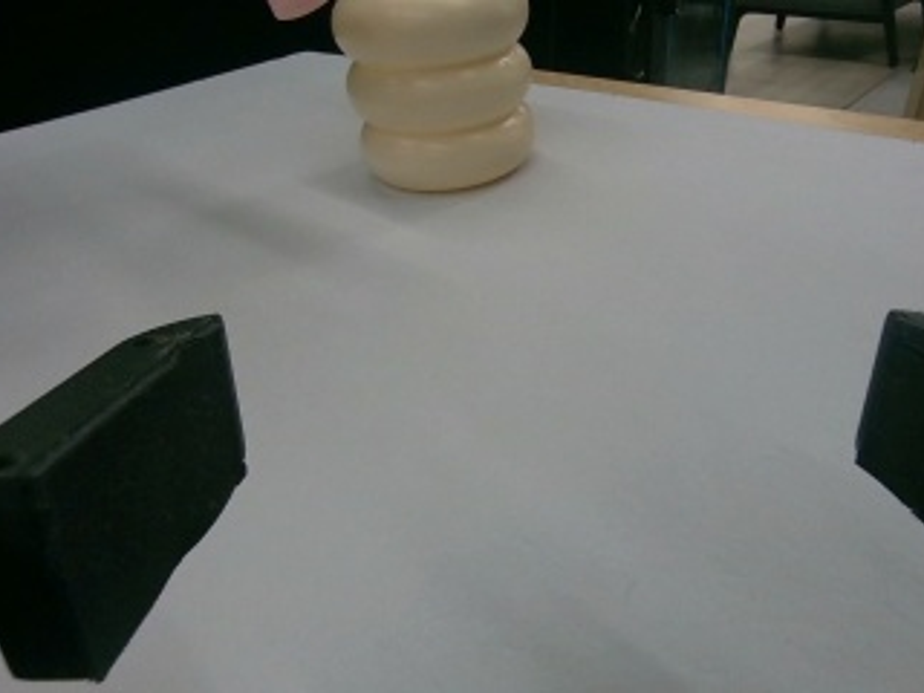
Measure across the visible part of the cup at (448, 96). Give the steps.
True span ≈ 9.2 cm
Opposite edges: (350, 96), (524, 96)
Span in pixels = 524 - 350 = 174 px
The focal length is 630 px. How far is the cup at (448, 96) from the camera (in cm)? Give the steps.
Distance = focal length × true span / span in pixels = 630 × 9.2 / 174 = 33.3 cm
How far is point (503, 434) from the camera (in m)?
0.195
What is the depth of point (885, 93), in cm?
256.3
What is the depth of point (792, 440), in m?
0.182
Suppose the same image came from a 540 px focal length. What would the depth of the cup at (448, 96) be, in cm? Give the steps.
Distance = focal length × true span / span in pixels = 540 × 9.2 / 174 = 28.6 cm
